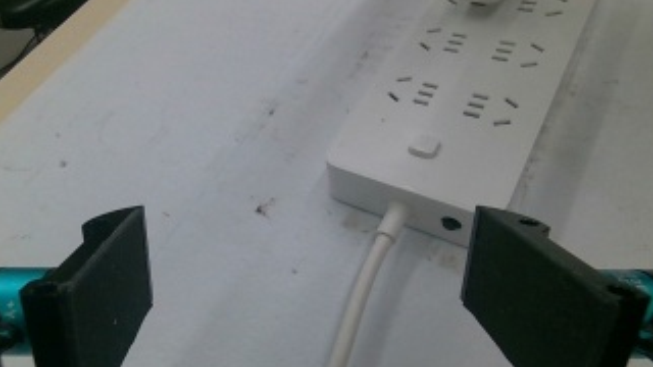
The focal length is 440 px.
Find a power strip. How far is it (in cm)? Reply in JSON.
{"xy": [431, 151], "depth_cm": 20.1}
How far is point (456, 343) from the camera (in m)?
0.18
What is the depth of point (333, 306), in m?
0.20
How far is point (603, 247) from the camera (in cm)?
19.2
